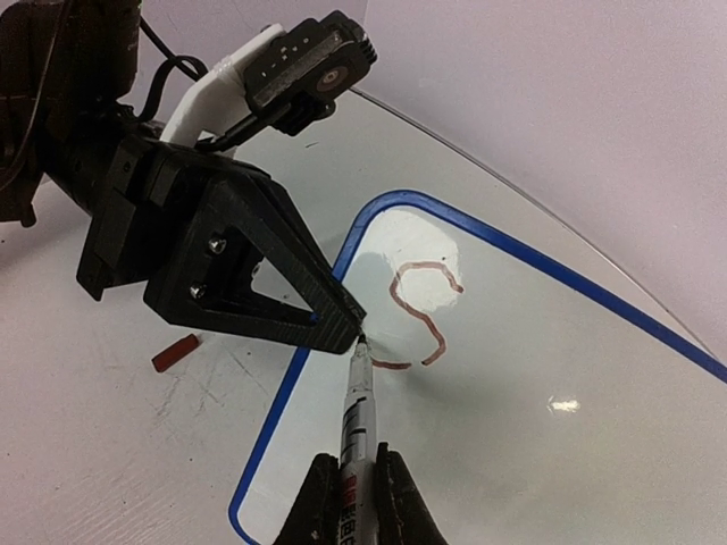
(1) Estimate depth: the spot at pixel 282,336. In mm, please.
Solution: About 149 millimeters.
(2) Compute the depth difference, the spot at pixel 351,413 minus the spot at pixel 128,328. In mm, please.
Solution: About -188 millimeters.
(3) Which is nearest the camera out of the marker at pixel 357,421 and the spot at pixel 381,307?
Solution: The marker at pixel 357,421.
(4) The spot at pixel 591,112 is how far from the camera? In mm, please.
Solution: About 423 millimeters.
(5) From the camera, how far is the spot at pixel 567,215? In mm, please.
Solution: About 520 millimeters.
